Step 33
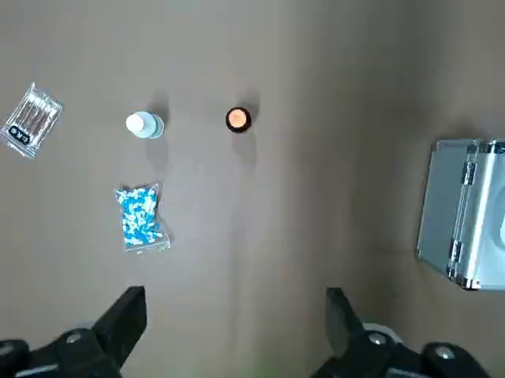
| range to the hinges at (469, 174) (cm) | 49.9 |
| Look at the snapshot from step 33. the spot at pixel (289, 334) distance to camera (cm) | 67.6 |
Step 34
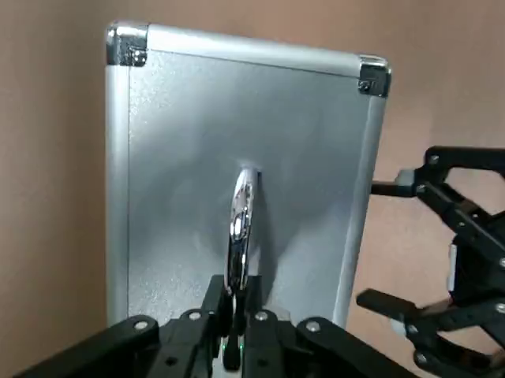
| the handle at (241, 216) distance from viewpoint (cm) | 13.6 |
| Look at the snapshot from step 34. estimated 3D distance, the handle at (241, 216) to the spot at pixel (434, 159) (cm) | 15.6 |
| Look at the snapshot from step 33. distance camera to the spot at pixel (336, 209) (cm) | 63.2 |
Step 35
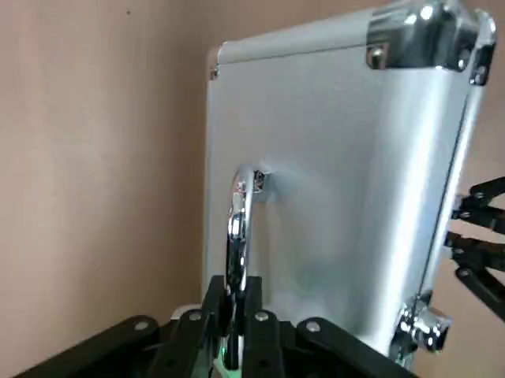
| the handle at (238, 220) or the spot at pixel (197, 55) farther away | spot at pixel (197, 55) |
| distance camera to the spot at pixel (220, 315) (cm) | 13.0 |
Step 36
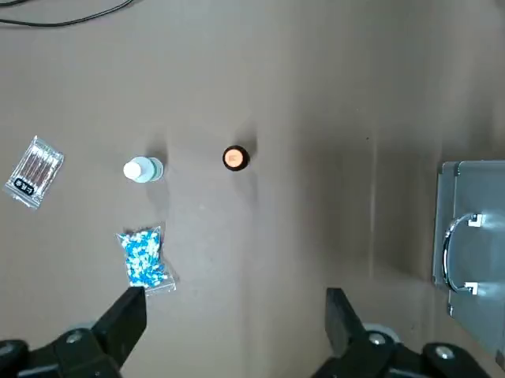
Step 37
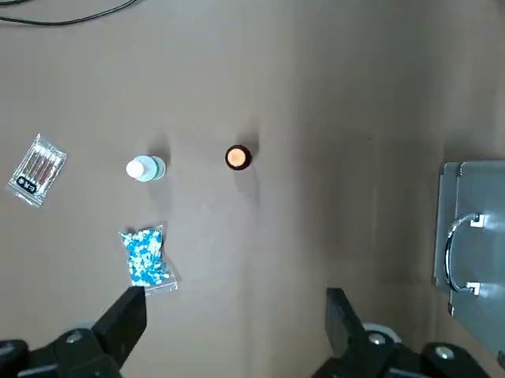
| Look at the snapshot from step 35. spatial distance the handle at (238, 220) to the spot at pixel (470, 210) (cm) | 22.9 |
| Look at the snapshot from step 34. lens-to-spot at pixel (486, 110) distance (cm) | 35.1 |
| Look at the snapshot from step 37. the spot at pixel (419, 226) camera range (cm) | 60.5 |
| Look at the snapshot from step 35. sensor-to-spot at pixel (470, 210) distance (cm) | 26.1 |
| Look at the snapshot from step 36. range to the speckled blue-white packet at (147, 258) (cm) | 61.6 |
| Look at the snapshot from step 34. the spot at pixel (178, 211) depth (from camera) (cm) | 16.5 |
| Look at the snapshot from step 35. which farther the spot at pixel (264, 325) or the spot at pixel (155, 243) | spot at pixel (155, 243) |
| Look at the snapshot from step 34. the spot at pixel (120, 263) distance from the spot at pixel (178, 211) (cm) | 4.4 |
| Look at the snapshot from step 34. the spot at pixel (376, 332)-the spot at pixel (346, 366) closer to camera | spot at pixel (346, 366) |
